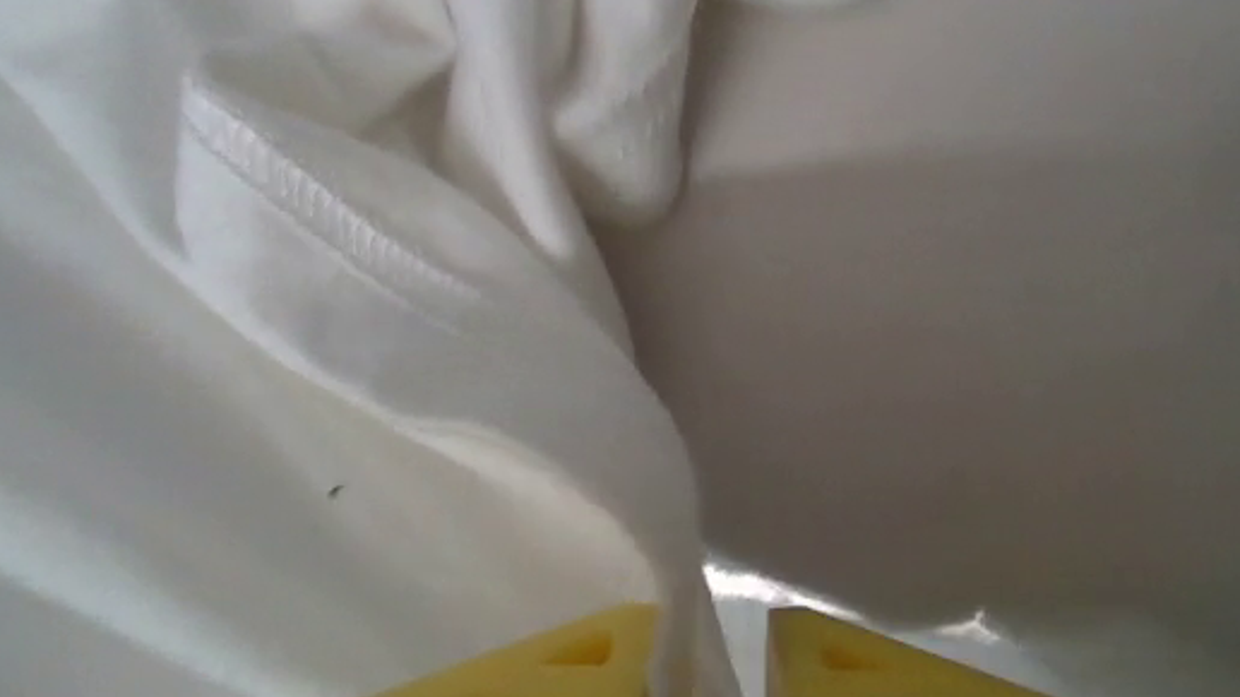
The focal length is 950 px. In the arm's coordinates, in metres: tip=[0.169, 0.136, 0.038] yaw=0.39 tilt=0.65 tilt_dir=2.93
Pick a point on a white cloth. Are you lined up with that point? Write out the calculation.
White cloth: at (318, 18)
Where the gripper would land if lowered vertically: (837, 562)
Gap right in the picture ≈ -0.063 m
Gap up in the picture ≈ 0.068 m
Picture right, in the arm's axes = (cos(yaw), sin(yaw)) = (cos(0.39), sin(0.39)) = (0.925, 0.380)
Picture up, in the arm's axes = (-sin(yaw), cos(yaw)) = (-0.380, 0.925)
Move = gap right × picture right + gap up × picture up = -0.063 × (0.925, 0.380) + 0.068 × (-0.380, 0.925) = (-0.084, 0.039) m
Target = tip + move = (0.169, 0.136) + (-0.084, 0.039) = (0.085, 0.175) m
Distance to move = √((-0.084)² + 0.039²) = 0.093 m
Lined up (within 0.02 m)? 0.093 ≥ 0.02, so no
